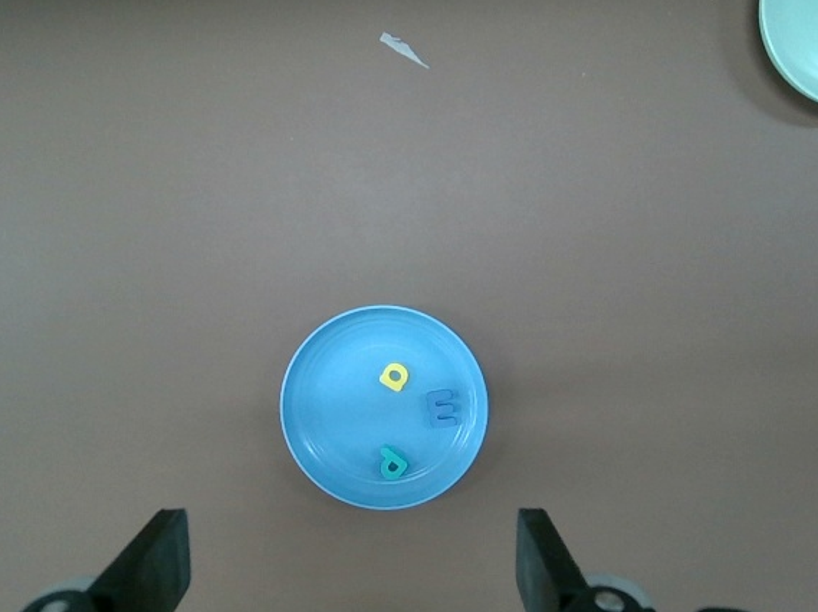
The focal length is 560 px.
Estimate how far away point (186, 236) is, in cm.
54.8
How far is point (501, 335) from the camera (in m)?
0.547
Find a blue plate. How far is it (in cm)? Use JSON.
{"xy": [383, 397], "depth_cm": 54.8}
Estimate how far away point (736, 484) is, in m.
0.549
